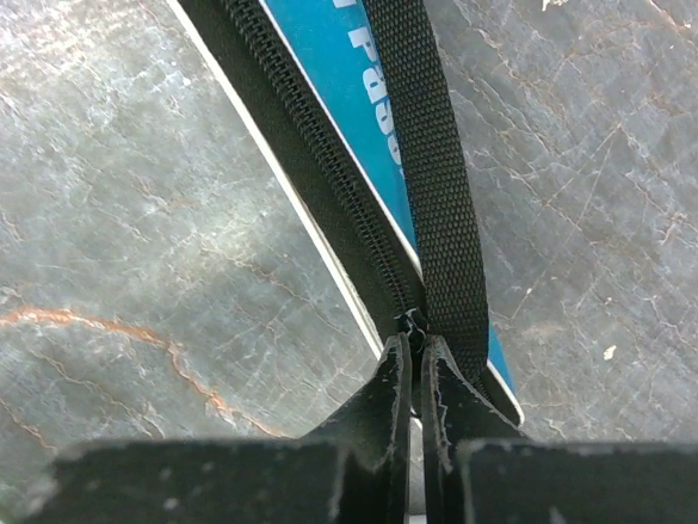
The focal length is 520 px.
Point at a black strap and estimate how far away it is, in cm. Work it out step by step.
Location: (436, 158)
Edge pixels: (408, 195), (468, 183)
Apparent size = √((468 − 408)² + (195 − 183)²) = 61 px
Actual size ≈ 1.7 cm
Distance from the camera = focal length × actual size ÷ apparent size = 520 × 1.7 ÷ 61 = 14.5 cm
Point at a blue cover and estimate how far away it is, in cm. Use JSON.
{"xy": [323, 26], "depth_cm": 14.6}
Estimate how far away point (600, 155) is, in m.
0.292
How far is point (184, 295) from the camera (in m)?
0.258
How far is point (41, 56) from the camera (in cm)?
22.2
